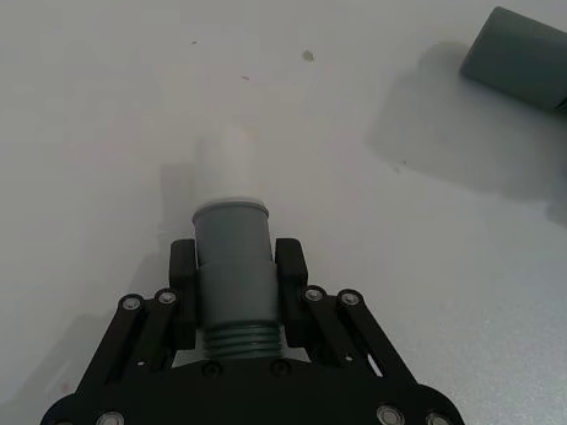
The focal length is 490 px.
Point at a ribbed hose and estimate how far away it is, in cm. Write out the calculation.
Location: (257, 339)
Opposite edges: (205, 342), (280, 339)
Size in the image = √((280 - 205)² + (342 - 339)²) = 75 px
True size ≈ 2.1 cm
Distance from the camera = focal length · true size / size in the image = 490 · 2.1 / 75 = 13.7 cm
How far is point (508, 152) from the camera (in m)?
0.17
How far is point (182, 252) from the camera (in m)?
0.15
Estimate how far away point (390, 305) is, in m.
0.15
